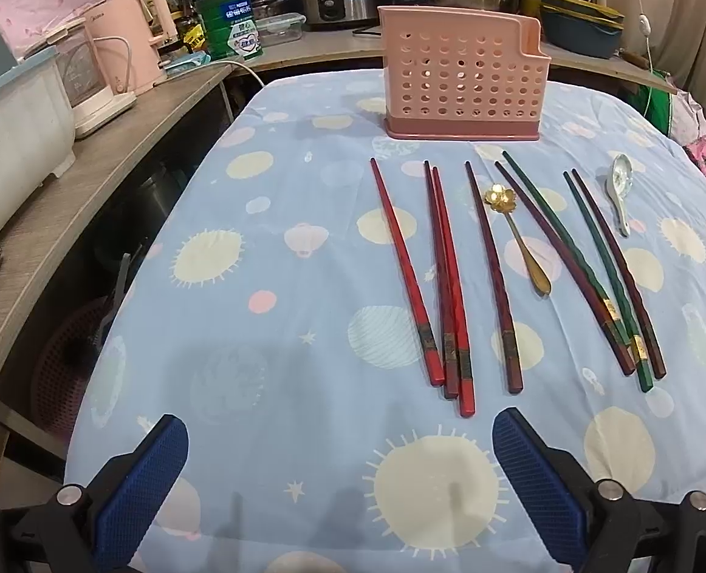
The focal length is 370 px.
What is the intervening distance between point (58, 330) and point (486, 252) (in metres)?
0.686

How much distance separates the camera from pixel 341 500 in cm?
16.1

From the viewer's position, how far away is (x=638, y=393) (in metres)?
0.175

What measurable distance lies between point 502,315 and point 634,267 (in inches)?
5.53

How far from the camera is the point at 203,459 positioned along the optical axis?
178 millimetres

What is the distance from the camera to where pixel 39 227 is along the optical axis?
0.964 feet

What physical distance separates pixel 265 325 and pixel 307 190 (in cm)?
14.8

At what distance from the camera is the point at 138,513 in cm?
6.9

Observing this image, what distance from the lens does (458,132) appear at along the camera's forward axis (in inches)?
14.80

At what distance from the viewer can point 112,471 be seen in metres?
0.069

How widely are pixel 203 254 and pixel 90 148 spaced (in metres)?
0.351

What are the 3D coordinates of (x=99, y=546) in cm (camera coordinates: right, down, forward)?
(-5.2, 5.3, 4.9)

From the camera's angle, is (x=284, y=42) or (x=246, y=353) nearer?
(x=246, y=353)

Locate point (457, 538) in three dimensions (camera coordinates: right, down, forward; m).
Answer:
(0.051, 0.117, 0.142)

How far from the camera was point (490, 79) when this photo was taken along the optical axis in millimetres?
328

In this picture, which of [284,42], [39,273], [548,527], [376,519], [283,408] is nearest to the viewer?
[548,527]

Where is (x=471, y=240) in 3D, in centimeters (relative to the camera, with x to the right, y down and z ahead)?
(9.0, -3.6, 27.3)

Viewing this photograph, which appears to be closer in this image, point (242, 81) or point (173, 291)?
point (173, 291)

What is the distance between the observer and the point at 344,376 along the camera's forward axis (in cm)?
20.7

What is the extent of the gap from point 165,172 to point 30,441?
1.751 ft

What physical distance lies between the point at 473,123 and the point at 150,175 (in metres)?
0.547

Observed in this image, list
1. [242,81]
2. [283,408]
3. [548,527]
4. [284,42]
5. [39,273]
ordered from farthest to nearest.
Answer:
[284,42] > [242,81] > [39,273] > [283,408] > [548,527]

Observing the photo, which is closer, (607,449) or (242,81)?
(607,449)
